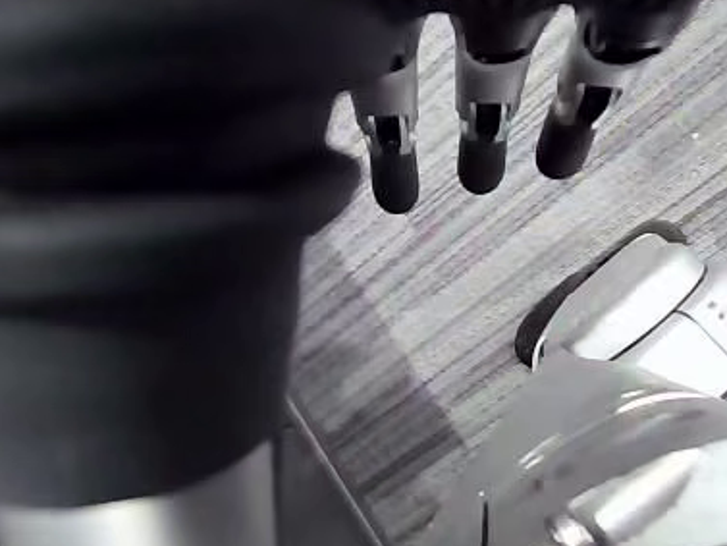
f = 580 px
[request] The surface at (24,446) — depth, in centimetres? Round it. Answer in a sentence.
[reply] In camera coordinates, the surface at (24,446) has a depth of 6 centimetres.
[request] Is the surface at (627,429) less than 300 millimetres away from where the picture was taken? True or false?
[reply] True
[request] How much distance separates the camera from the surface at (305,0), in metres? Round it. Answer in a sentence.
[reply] Along the camera's viewing axis, the surface at (305,0) is 0.05 metres out.
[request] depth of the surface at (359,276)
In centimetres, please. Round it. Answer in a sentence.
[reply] The distance between the lens and the surface at (359,276) is 71 centimetres.
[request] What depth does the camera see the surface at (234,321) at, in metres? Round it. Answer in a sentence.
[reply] The surface at (234,321) sits 0.06 metres from the camera.
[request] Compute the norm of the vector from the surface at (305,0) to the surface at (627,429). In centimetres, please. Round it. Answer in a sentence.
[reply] The direct distance between the surface at (305,0) and the surface at (627,429) works out to 13 centimetres.
